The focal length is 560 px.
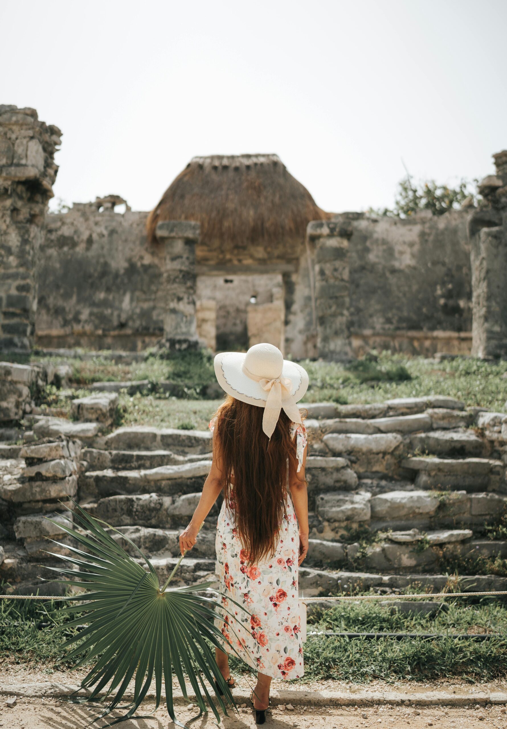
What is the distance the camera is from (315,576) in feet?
12.1

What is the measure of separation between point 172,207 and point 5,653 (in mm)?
9633

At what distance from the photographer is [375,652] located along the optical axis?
117 inches

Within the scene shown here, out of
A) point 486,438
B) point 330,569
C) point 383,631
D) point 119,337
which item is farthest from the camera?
point 119,337

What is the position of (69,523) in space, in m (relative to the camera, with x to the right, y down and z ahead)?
(-1.21, 1.05, 3.72)

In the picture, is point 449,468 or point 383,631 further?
point 449,468

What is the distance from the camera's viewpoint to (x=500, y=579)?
380cm

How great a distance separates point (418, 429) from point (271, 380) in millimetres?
2961

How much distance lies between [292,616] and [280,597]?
106 millimetres

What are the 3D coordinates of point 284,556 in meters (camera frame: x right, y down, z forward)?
(0.14, 0.86, 2.52)

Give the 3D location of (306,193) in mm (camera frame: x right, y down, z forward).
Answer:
(1099, -3533, 11680)

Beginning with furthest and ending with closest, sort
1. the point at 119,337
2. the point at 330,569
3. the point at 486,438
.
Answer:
the point at 119,337
the point at 486,438
the point at 330,569

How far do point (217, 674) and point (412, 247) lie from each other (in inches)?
449

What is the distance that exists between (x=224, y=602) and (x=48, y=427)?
2733 mm

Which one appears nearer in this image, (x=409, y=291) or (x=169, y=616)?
(x=169, y=616)

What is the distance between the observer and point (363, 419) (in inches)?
207

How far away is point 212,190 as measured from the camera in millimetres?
11570

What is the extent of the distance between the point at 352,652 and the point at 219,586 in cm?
90

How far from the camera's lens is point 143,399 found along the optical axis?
620cm

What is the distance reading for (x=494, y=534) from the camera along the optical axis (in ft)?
13.5

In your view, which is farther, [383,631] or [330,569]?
[330,569]

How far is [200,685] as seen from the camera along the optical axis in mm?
2734

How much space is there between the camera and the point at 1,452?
14.9ft
